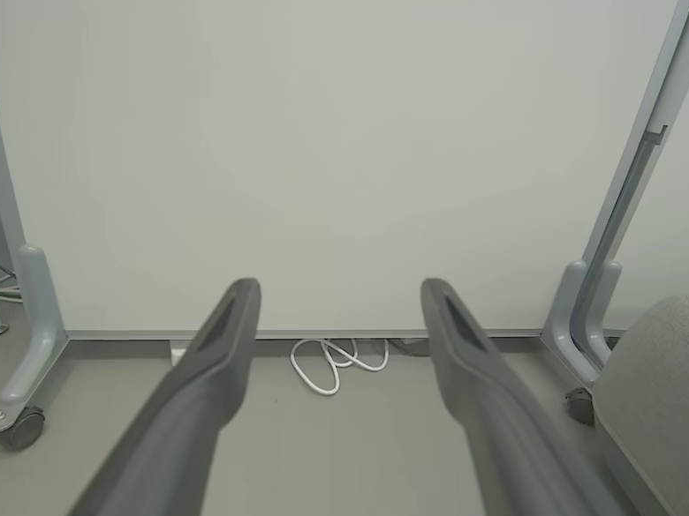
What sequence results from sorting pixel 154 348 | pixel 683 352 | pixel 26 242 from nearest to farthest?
pixel 683 352
pixel 26 242
pixel 154 348

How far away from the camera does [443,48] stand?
603 millimetres

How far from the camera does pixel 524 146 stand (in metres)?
0.688

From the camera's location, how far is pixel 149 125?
0.608 m

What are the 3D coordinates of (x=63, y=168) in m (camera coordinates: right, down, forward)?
(-0.403, -0.129, 0.620)

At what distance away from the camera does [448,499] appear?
61.3cm

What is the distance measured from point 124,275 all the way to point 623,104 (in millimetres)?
854

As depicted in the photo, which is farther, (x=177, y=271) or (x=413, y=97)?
(x=177, y=271)

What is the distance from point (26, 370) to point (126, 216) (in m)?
0.283

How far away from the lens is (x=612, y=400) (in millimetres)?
599

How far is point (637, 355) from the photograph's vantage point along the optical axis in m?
0.567

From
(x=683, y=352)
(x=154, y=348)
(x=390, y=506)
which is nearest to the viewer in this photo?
(x=683, y=352)

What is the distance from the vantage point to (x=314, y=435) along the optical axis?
694 mm

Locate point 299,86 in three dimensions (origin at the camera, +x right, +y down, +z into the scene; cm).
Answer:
(-6.2, -24.1, 60.6)

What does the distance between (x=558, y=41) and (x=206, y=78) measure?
0.506 metres

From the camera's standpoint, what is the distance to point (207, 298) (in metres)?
0.749

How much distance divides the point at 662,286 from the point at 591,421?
1.103ft

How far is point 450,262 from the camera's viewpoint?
775 mm

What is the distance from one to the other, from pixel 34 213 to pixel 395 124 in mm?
557

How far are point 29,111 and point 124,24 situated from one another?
7.10 inches

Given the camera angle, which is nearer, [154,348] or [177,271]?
[177,271]

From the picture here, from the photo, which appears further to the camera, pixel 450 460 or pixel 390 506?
pixel 450 460

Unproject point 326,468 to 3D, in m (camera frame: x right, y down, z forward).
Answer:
(-0.026, 0.318, 0.644)
